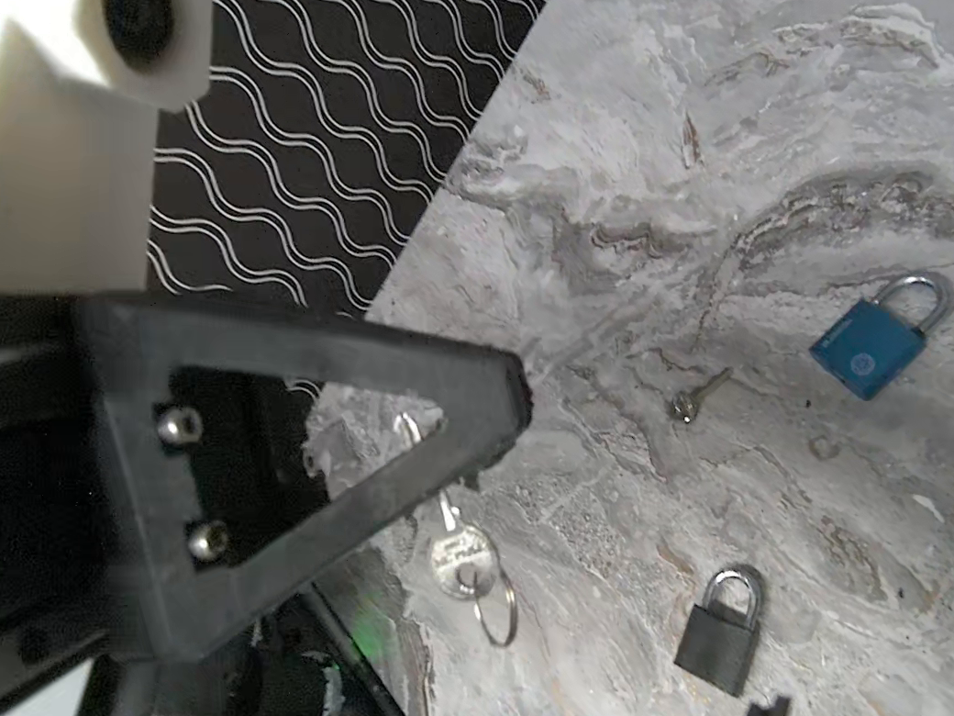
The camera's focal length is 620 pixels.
Q1. If the wrist camera rolled 180 degrees about its lens axis, on which side of the thin key at column 685, row 404 would the blue padlock appear, left or right?
A1. left

Q2. Suppose you stand behind the camera facing the same way. Which shoulder, left or right, is the thin key at column 685, row 404 closer to?
A2. right

